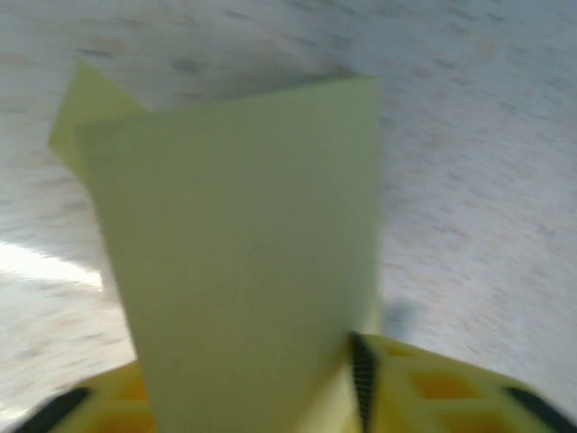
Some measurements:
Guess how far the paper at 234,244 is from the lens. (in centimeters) about 6.8 cm
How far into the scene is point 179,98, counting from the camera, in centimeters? about 9.0 cm
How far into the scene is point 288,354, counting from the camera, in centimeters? about 8.3 cm
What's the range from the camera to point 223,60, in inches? about 3.5 in
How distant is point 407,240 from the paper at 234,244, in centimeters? about 8.8 cm
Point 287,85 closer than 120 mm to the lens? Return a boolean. true
